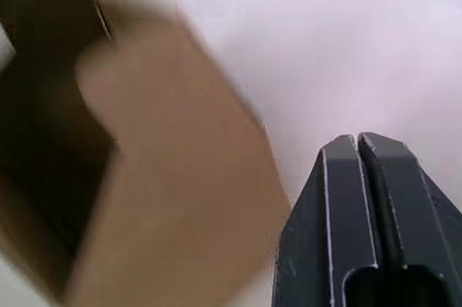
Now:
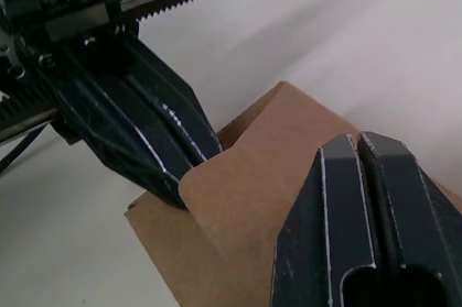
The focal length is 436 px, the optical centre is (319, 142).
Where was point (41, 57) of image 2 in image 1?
out of view
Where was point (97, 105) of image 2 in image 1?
out of view
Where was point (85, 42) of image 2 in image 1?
out of view
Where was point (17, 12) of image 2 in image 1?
out of view
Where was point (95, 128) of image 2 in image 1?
out of view
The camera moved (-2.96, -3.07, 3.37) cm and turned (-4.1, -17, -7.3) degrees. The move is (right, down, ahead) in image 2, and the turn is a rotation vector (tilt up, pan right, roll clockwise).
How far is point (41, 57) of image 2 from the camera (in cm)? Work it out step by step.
Match in image 1: out of view, so can't triangulate
Depth by eye: about 13.2 cm
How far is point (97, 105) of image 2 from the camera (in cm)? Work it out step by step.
Match in image 1: out of view, so can't triangulate
Depth by eye: about 13.0 cm
